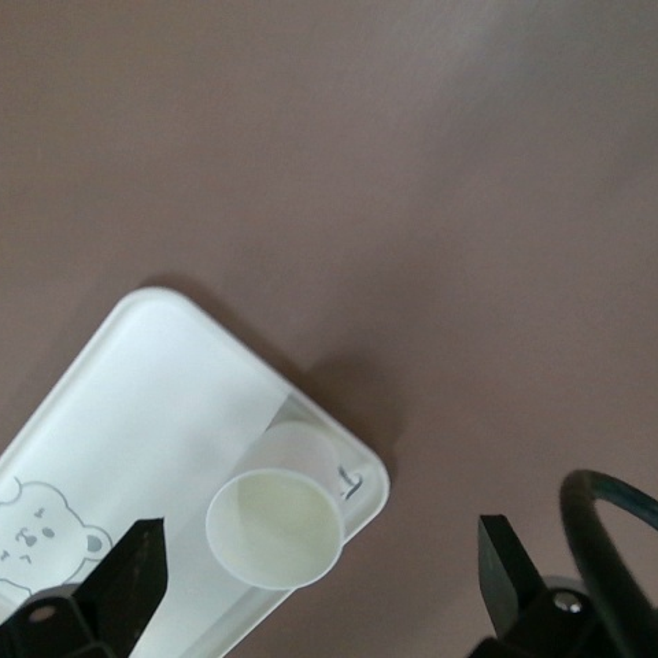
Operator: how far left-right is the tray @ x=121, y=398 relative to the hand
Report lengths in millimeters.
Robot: left: 146 millimeters
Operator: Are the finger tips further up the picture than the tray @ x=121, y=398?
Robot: no
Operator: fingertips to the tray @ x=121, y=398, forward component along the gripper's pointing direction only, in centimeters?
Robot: around 19.5 centimeters
